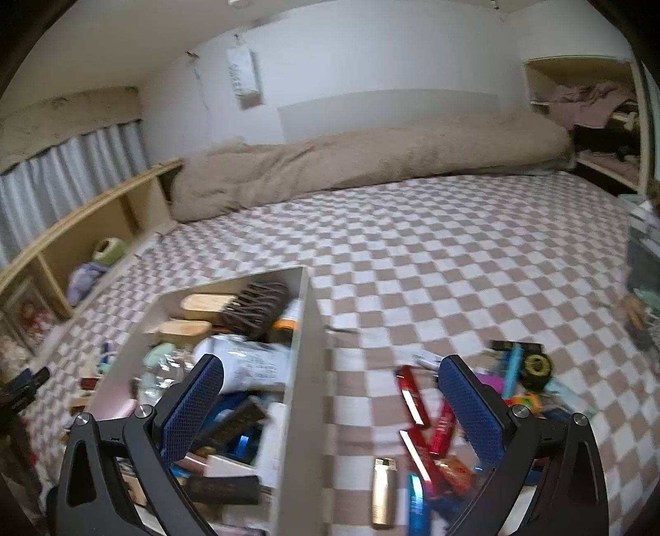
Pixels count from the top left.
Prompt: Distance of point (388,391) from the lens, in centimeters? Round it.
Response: 27 centimeters.

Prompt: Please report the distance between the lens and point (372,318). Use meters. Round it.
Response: 0.37 meters.

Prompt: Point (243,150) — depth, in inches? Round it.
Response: 40 inches.

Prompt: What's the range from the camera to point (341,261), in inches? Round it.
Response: 21 inches.

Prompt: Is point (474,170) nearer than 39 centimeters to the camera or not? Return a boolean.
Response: False

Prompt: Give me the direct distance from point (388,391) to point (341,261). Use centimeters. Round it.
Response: 31 centimeters.

